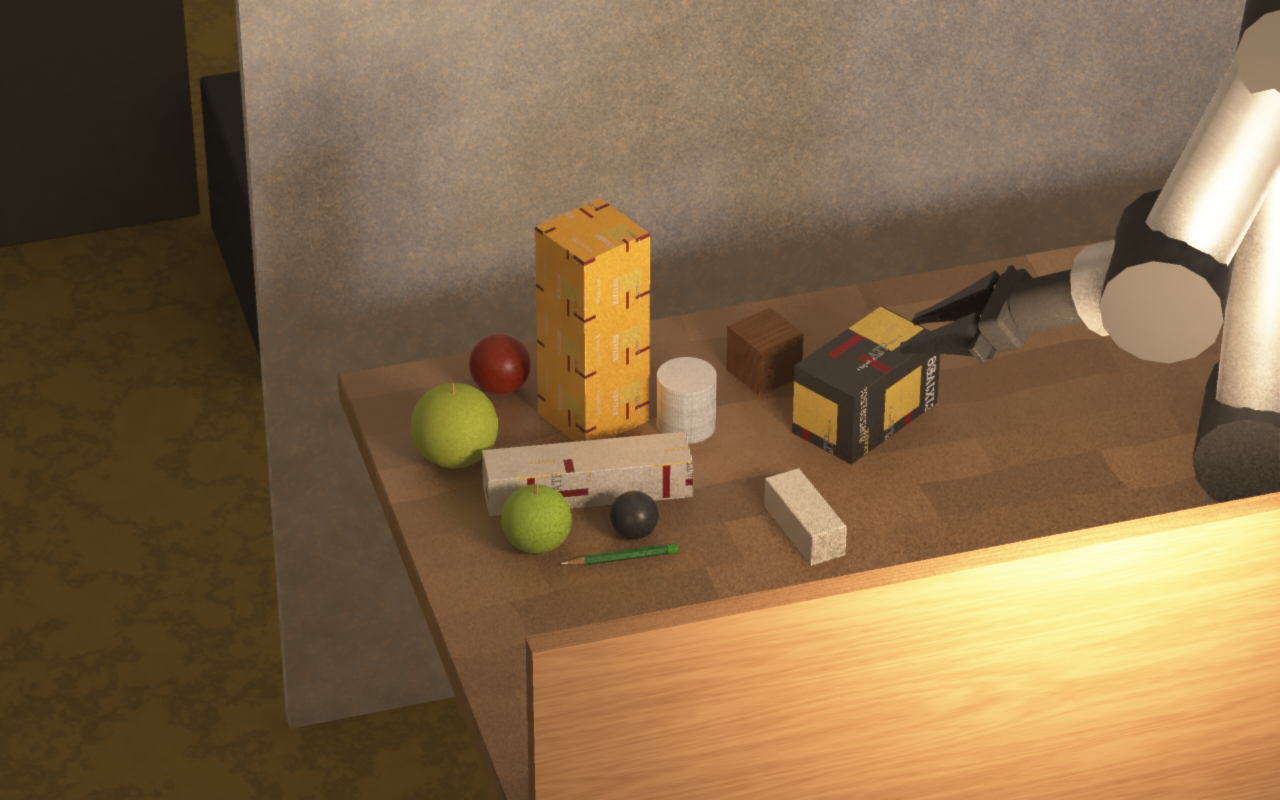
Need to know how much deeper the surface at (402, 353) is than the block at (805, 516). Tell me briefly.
Just about 0.65 m.
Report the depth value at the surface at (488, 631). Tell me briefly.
3.30 m.
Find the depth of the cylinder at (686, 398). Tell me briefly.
Approximately 3.47 m.
